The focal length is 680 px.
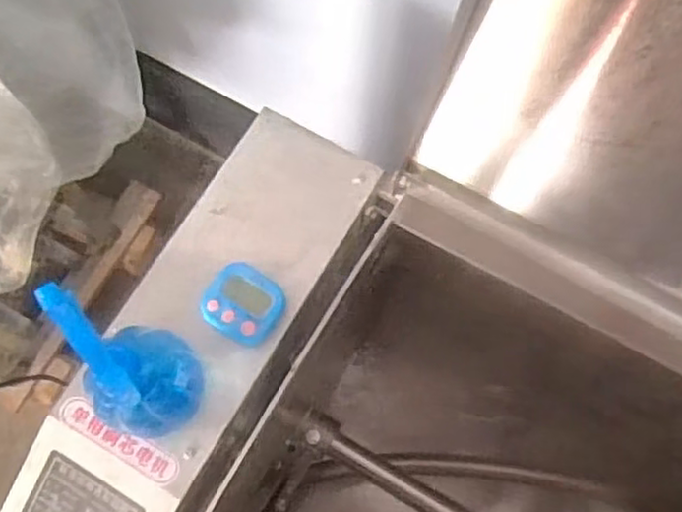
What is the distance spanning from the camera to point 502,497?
103.3 centimetres

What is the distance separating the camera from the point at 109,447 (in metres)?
0.597

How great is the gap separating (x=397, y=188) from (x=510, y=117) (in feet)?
1.987

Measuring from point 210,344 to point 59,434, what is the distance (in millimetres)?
153

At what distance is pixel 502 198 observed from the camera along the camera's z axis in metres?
1.205

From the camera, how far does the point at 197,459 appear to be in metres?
0.594

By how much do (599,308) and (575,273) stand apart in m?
0.040

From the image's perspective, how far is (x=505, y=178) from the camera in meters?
1.187

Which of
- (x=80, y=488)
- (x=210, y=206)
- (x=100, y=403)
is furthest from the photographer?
(x=210, y=206)

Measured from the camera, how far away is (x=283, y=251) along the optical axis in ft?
2.452

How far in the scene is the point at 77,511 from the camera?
1.967 feet

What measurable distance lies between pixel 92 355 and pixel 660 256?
0.488 m

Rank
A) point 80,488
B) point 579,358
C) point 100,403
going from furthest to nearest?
1. point 579,358
2. point 80,488
3. point 100,403

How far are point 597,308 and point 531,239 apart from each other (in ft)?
0.292

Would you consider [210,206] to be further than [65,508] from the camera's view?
Yes

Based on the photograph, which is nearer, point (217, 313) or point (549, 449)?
point (217, 313)

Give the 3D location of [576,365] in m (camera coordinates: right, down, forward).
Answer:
(0.334, 0.156, 0.969)

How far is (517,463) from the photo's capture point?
102.4cm

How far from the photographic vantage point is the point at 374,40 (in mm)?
977

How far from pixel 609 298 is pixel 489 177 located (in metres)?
0.588

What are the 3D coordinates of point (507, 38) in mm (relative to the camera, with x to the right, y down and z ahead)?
(266, -348, 1094)

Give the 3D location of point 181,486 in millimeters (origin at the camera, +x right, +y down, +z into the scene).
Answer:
(-137, 198, 586)

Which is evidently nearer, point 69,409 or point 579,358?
point 69,409
